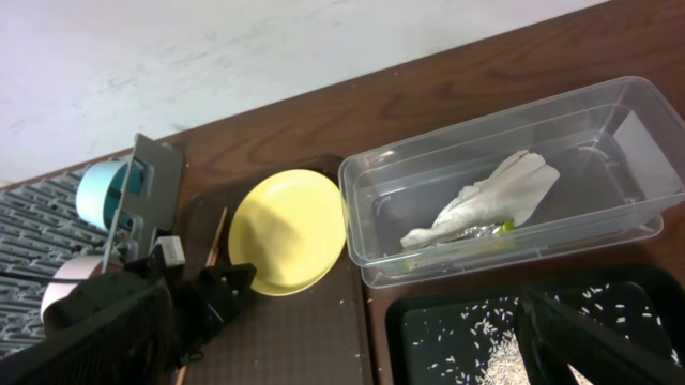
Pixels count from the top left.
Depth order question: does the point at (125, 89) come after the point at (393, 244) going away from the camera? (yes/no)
Yes.
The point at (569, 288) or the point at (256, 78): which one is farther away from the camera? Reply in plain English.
Of the point at (569, 288) and the point at (256, 78), the camera is farther from the point at (256, 78).
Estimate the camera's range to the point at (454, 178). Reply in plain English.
The camera sees the point at (454, 178) at a depth of 17.7 inches.
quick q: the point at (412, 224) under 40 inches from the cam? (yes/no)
Yes.
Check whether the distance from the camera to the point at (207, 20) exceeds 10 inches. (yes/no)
Yes.
